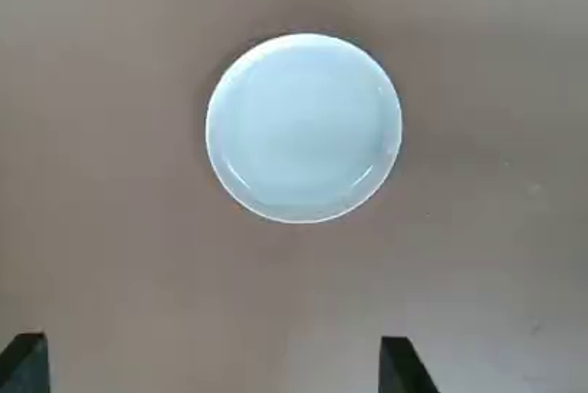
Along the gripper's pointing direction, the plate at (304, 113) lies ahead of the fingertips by 39.7 cm.
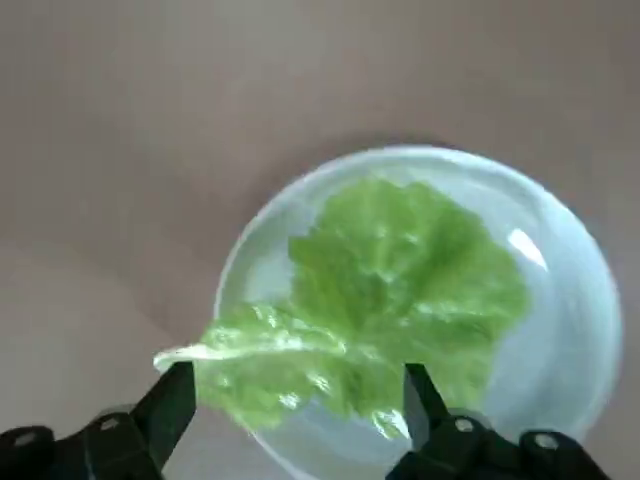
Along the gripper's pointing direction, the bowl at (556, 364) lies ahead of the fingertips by 3.0 cm.
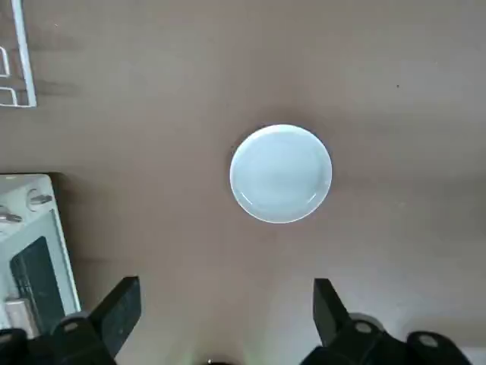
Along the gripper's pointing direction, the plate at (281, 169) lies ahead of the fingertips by 40.2 cm.
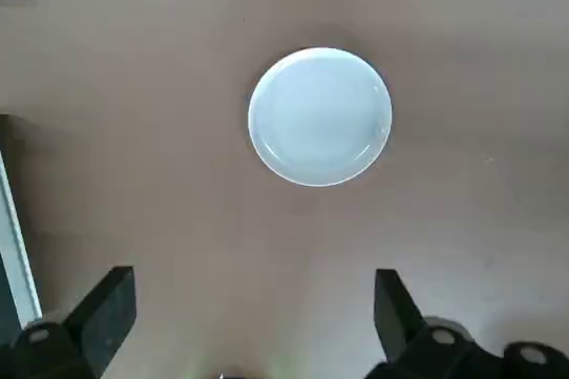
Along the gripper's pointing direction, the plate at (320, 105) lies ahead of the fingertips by 39.2 cm.
